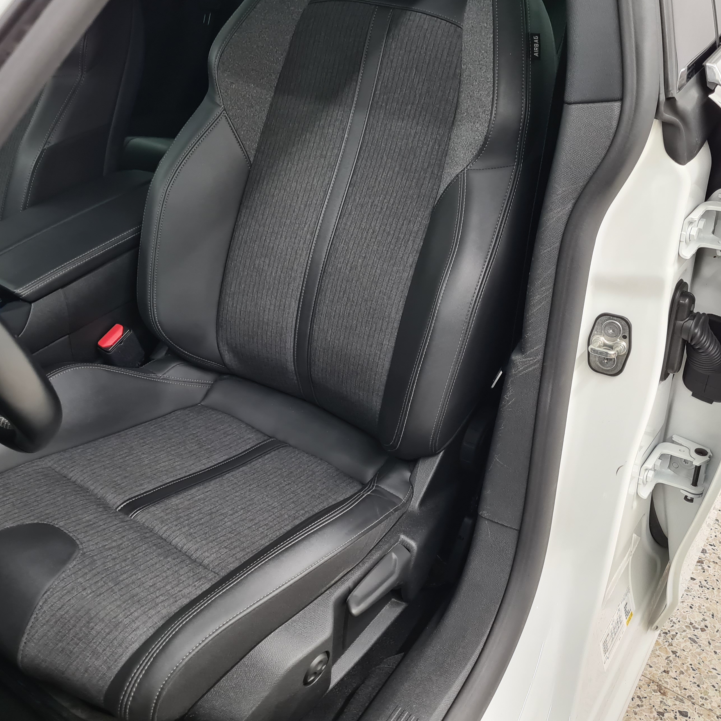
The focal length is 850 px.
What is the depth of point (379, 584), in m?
1.00
